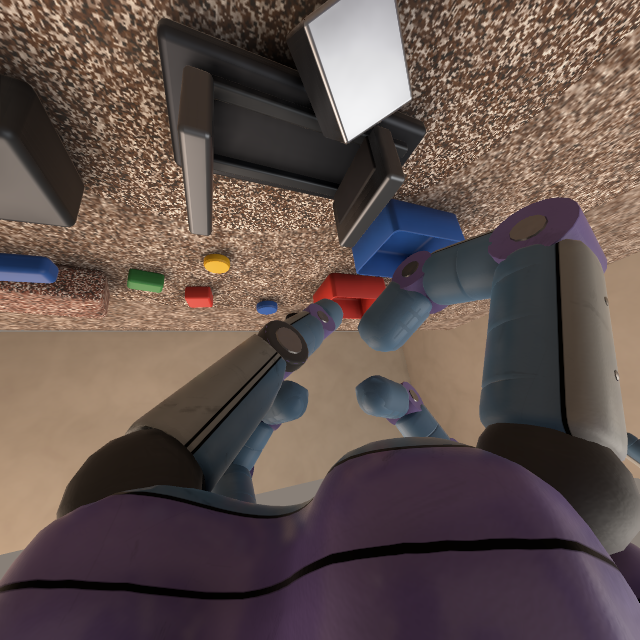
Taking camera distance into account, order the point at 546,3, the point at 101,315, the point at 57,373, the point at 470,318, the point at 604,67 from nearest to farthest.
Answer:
the point at 546,3 → the point at 604,67 → the point at 101,315 → the point at 470,318 → the point at 57,373

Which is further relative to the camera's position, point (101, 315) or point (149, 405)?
point (149, 405)

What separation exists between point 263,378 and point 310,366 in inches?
126.74

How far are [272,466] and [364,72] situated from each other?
3085mm

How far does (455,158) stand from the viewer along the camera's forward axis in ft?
0.98

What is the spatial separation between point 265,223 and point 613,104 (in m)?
0.40

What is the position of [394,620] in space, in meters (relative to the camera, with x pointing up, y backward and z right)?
(-0.024, -0.020, 0.006)

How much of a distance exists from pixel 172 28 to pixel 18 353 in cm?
338.8

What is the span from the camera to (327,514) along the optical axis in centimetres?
2.9

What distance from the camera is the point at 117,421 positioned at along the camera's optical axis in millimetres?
2368

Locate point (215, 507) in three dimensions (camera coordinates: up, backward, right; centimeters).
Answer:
(-3.4, -4.6, -1.9)

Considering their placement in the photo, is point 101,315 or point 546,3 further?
point 101,315

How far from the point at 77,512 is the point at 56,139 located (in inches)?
12.56

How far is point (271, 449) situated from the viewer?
2744 millimetres

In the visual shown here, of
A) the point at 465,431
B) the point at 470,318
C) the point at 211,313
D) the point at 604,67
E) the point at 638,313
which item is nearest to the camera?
the point at 604,67

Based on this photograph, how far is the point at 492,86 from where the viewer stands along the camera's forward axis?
0.23 metres

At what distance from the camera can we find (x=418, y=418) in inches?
5.85

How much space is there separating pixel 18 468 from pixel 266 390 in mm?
3291

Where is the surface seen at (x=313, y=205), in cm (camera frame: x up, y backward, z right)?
(15.2, -34.1, -0.9)

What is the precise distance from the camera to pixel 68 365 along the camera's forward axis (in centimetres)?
238.6

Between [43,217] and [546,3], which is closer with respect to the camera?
[546,3]

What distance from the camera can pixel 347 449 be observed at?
3036 millimetres

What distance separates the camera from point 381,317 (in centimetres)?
10.7
